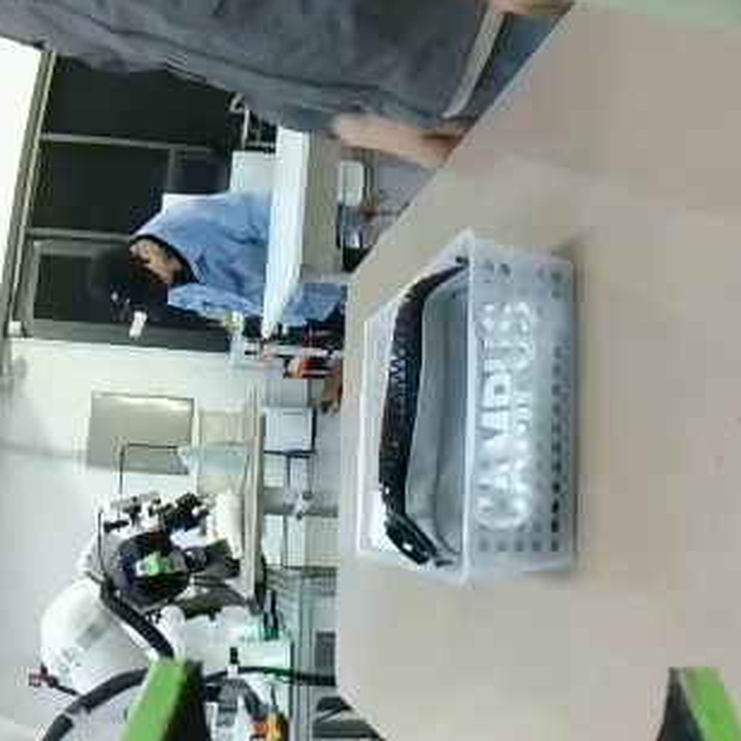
estimated width of the grey pouch seen at (423, 432): 5.2 cm
longest extent of the grey pouch seen at (423, 432): 17.9 cm
depth to the grey pouch seen at (423, 432): 54.7 cm
